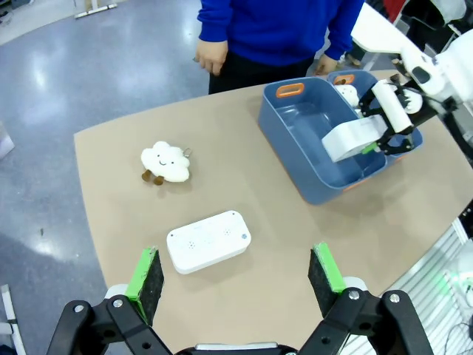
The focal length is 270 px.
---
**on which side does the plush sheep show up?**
left

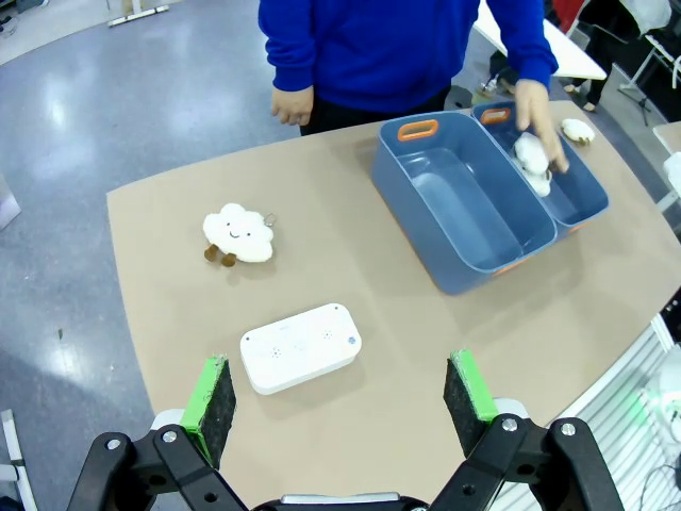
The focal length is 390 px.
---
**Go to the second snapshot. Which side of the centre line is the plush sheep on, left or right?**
left

